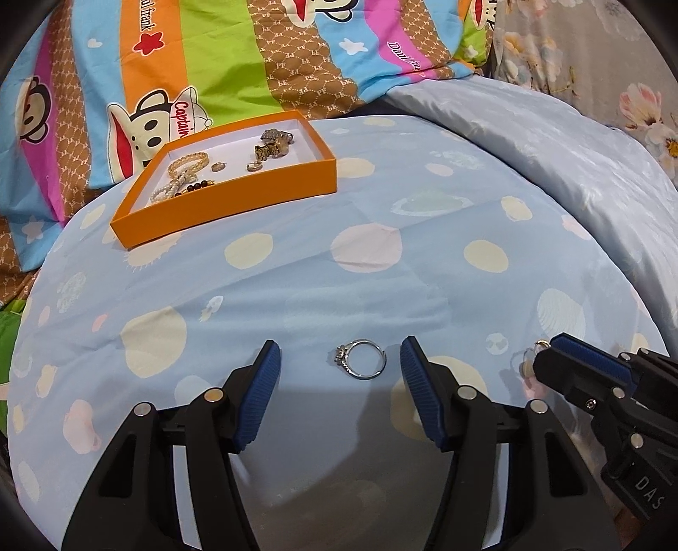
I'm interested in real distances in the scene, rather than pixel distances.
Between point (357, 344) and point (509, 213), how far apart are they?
18.1 centimetres

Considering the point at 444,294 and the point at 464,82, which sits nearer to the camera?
the point at 444,294

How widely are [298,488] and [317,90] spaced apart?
0.514 metres

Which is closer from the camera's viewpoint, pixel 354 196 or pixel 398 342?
pixel 398 342

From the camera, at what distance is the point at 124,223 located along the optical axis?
0.530 feet

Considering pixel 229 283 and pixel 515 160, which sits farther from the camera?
pixel 515 160

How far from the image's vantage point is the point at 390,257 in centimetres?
16.2

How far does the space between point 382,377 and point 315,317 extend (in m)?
0.047

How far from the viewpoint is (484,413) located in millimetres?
63

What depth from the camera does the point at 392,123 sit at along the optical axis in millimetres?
340

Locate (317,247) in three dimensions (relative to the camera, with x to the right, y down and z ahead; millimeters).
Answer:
(-14, -18, 169)

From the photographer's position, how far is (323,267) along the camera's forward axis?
0.518 ft

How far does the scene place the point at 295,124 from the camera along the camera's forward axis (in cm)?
32.8

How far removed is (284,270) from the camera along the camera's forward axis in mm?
157

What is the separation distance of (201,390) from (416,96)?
0.481 meters

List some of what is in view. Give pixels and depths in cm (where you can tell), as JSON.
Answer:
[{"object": "silver ring", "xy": [360, 359]}, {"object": "orange box", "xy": [237, 204], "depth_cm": 19.2}]

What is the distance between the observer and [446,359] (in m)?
0.117

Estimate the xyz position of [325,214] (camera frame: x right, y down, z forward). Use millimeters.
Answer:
(-10, -45, 191)
